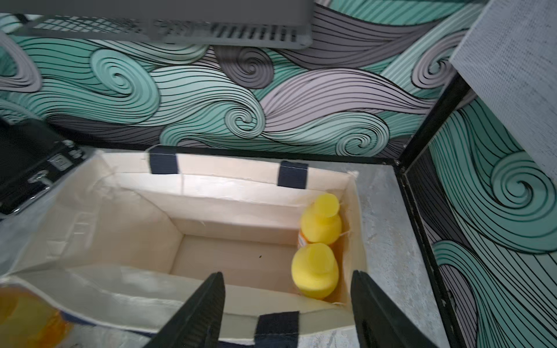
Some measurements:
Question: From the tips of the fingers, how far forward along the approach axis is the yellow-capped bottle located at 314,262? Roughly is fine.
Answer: 8 cm forward.

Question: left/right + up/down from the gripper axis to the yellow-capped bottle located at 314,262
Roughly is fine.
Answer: 3 cm right, 8 cm down.

